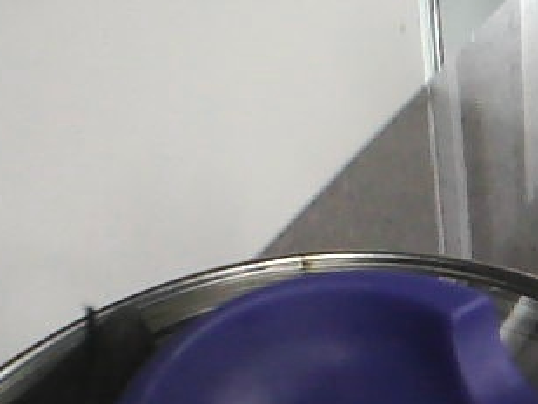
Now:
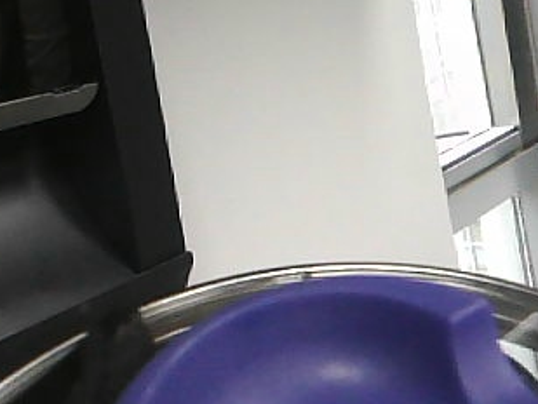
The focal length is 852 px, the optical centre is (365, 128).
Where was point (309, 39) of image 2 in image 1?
out of view
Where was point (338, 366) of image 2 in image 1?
moved
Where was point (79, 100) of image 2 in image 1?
out of view
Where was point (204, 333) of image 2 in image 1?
on the gripper
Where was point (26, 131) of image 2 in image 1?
out of view
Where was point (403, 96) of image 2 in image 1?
out of view
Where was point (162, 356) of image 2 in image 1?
on the gripper
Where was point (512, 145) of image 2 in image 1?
out of view
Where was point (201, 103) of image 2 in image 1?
out of view
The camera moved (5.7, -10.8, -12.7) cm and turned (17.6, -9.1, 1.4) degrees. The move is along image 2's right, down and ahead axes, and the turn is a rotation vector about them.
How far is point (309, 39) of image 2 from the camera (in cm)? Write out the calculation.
In image 1: out of view, so can't triangulate
Depth by eye ≈ 65.9 cm
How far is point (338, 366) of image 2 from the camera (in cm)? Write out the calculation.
In image 1: it moved, so can't triangulate
Depth by eye ≈ 9.3 cm
